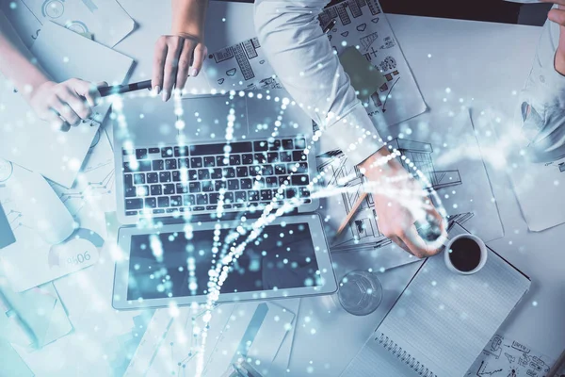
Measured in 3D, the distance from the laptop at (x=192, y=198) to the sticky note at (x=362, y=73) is 324 mm.
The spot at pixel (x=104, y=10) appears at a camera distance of 1019 mm.
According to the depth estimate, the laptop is 969 mm from the camera.
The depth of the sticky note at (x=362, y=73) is 1032 mm.
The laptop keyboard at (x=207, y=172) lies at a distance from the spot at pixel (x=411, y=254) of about 333 mm.
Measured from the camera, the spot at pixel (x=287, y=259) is 960 mm away.
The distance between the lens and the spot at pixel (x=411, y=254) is 1014 mm.
